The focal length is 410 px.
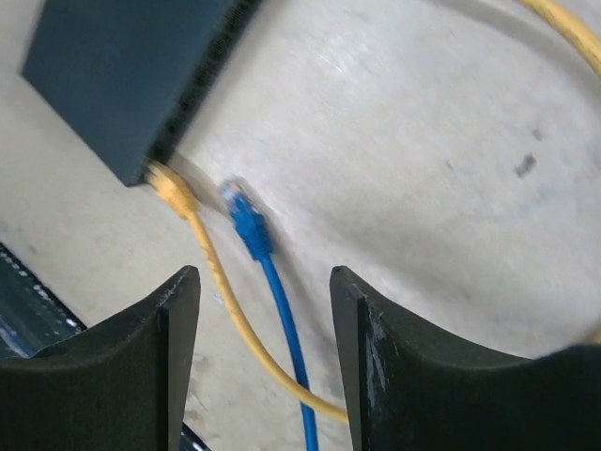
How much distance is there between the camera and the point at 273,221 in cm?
20.7

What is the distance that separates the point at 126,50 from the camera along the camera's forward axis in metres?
0.189

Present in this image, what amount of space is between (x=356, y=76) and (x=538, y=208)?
0.295ft

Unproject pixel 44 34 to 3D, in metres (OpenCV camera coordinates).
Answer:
(-0.137, -0.102, 0.207)

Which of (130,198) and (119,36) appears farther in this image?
(130,198)

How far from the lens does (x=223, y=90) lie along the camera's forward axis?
7.99 inches

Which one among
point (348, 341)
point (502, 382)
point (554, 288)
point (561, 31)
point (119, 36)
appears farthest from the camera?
point (119, 36)

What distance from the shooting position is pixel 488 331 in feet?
0.585

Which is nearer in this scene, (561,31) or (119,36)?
(561,31)

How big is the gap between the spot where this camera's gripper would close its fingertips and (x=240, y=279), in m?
0.077

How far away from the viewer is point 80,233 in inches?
10.37

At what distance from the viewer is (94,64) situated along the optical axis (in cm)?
19.9

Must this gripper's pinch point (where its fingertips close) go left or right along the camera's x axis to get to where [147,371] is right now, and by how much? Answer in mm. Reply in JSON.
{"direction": "left", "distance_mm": 18}

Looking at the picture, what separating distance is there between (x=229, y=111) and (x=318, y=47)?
5.3 centimetres

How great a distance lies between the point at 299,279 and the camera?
20.8 cm

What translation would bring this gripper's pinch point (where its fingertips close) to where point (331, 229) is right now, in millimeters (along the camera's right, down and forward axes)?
(28, -26, 49)

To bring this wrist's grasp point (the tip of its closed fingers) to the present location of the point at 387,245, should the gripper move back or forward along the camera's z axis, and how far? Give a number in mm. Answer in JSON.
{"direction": "forward", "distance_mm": 40}

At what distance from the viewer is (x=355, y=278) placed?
0.424 feet

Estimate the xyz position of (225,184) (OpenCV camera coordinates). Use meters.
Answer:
(-0.040, -0.021, 0.213)

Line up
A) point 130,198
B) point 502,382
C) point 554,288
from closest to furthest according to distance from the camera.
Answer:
point 502,382
point 554,288
point 130,198

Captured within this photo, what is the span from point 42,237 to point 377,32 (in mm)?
259

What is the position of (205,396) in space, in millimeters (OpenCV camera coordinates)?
(-60, 107, 250)

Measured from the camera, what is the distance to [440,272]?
181 millimetres

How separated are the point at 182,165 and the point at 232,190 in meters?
0.034

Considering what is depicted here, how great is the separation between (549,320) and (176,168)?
19.0 cm

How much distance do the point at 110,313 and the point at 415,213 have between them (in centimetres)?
21.0

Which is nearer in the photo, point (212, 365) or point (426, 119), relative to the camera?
point (426, 119)
